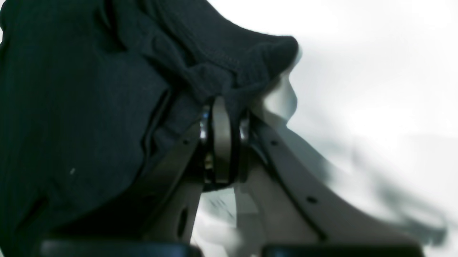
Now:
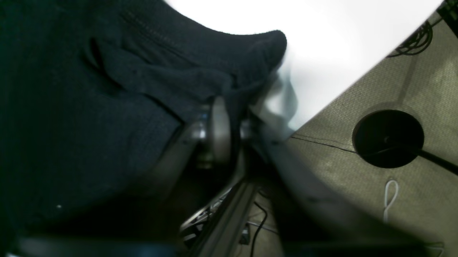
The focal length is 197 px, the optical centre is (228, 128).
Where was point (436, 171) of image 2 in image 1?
out of view
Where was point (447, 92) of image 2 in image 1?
out of view
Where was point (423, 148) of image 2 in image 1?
out of view
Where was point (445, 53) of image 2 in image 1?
out of view
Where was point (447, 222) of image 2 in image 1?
out of view
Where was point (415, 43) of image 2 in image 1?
out of view
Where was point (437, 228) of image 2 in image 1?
out of view
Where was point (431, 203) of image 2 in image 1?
out of view
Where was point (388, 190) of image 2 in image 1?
out of view
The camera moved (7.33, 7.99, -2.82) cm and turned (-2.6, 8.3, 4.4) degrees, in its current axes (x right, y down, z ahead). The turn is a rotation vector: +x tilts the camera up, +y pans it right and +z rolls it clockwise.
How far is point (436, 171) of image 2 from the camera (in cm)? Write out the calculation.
Match in image 1: out of view, so can't triangulate
Depth by eye ≈ 66.7 cm
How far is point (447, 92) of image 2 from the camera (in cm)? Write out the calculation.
Match in image 1: out of view, so can't triangulate
Depth by eye ≈ 63.4 cm
